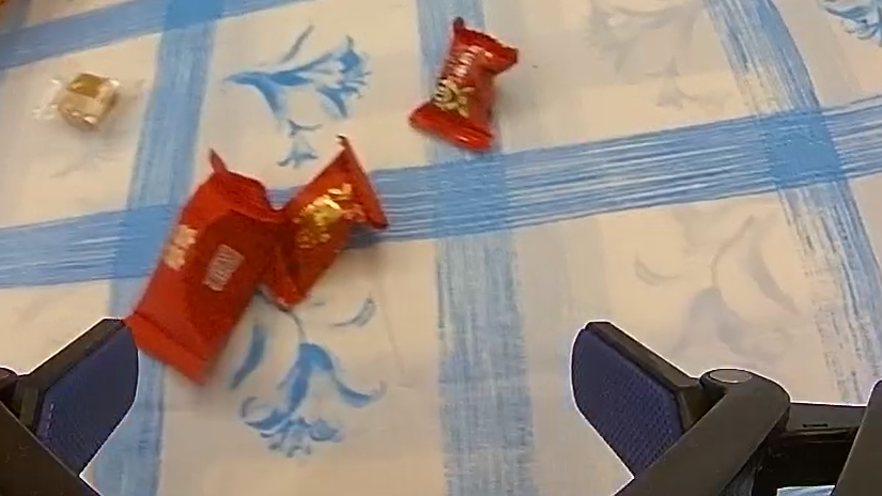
Question: With the origin at the red packet at pixel <460, 108> and x increasing to the left in the image, is the small candy at pixel <228, 233>'s x coordinate negative or positive?
Options: positive | negative
Answer: positive

Question: Suppose a robot labels objects in order along a horizontal pass, and the red packet at pixel <460, 108> gets a later label than the small candy at pixel <228, 233>. Did it start at the right or left?
Options: right | left
Answer: left

Question: Which of the red packet at pixel <460, 108> or the small candy at pixel <228, 233> leaves more empty space between itself and the bottom of the image?
Options: the small candy | the red packet
Answer: the red packet

